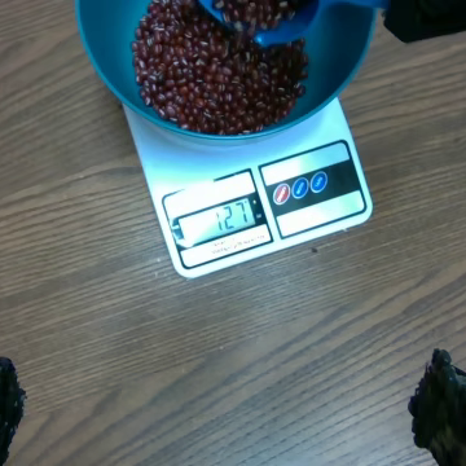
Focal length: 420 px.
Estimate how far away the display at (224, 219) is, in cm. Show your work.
True size ≈ 5.2 cm
Edge pixels: (183, 233), (252, 210)
Size in pixels = √((252 - 183)² + (233 - 210)²) = 73 px
Depth = focal length × true size / size in pixels = 420 × 5.2 / 73 = 29.9 cm
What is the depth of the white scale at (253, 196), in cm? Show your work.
True size ≈ 15.0 cm
Edge pixels: (152, 195), (349, 134)
Size in pixels = √((349 - 152)² + (195 - 134)²) = 206 px
Depth = focal length × true size / size in pixels = 420 × 15.0 / 206 = 30.6 cm
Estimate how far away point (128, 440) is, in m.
0.304
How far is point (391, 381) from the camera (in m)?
0.311
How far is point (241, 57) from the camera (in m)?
0.273
